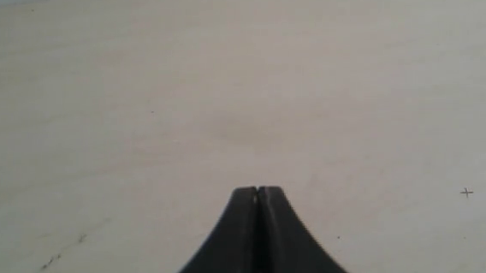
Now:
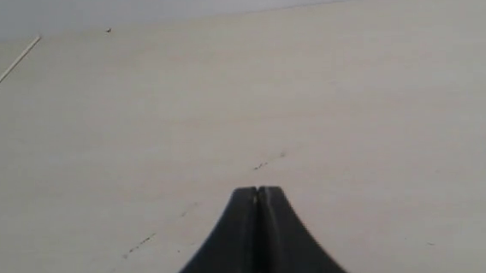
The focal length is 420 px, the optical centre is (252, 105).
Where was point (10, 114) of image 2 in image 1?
out of view
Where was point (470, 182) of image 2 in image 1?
hidden
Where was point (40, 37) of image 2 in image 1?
out of view
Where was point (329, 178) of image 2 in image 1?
[136, 271]
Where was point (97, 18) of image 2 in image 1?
out of view
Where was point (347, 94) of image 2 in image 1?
[168, 132]
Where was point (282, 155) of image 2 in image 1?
[81, 240]
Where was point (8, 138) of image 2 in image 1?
out of view
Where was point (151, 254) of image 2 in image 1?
out of view
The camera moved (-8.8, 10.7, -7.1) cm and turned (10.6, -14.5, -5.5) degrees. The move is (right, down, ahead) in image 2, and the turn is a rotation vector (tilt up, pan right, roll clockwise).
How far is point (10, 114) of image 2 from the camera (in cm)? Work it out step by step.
Match in image 1: out of view, so can't triangulate
Estimated depth ~ 51.4 cm
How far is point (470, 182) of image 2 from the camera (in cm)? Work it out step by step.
Match in image 1: hidden, so can't triangulate
Estimated depth ~ 33.9 cm
